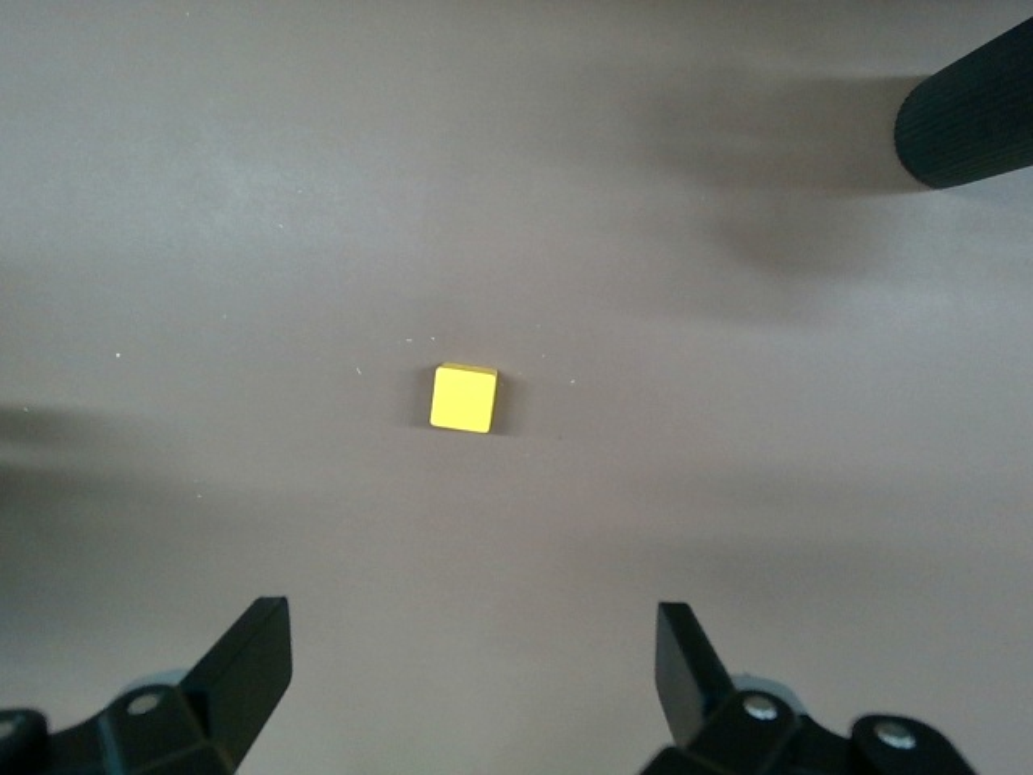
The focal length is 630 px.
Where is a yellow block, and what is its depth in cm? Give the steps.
Location: (464, 388)
Edge pixels: (459, 430), (468, 366)
Apparent size = sqrt((468 - 459)^2 + (430 - 366)^2) = 65 px
Physical size: about 5.4 cm
Depth = focal length * physical size / apparent size = 630 * 5.4 / 65 = 52.3 cm
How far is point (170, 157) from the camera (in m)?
0.537
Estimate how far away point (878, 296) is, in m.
0.549
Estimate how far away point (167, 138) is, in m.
0.535
